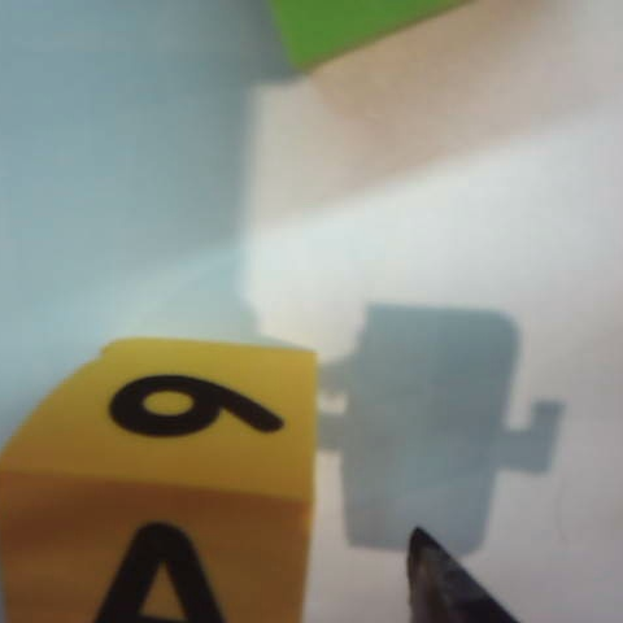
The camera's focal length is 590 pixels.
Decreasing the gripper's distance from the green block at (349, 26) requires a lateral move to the right.
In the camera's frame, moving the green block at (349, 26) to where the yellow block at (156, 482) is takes 0.9 in left, 2.1 in down and 0.9 in forward.
